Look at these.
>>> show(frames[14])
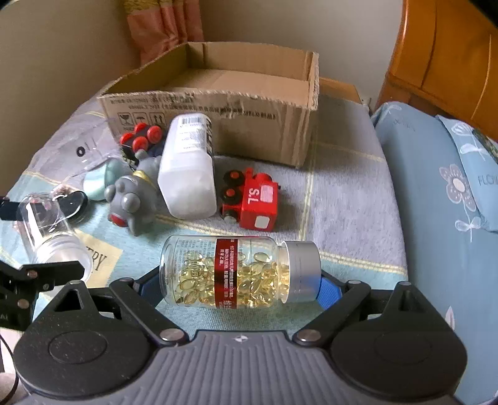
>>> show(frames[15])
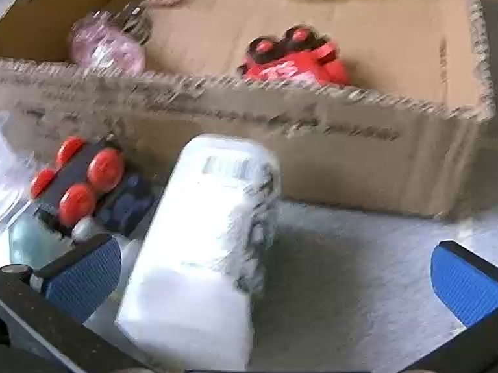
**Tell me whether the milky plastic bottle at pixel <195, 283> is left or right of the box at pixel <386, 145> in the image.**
left

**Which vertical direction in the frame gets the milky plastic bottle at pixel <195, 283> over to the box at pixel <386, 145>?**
up

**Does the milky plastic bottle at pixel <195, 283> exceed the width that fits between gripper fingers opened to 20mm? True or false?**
True.

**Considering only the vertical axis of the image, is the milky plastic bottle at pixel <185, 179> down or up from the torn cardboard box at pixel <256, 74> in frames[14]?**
down

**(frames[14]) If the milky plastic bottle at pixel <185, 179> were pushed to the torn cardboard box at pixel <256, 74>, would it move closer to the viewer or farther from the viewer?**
farther

